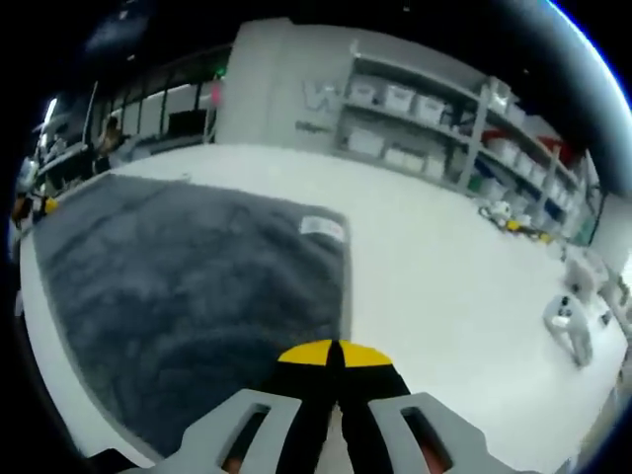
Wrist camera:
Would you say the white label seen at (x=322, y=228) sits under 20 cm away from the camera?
Nope
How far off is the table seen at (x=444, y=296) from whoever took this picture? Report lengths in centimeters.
Approximately 18.8 cm
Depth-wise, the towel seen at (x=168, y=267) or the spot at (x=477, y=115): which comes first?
The towel seen at (x=168, y=267)
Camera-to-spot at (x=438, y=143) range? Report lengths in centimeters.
Approximately 227.0 cm
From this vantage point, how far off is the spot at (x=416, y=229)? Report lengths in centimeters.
Approximately 33.2 cm
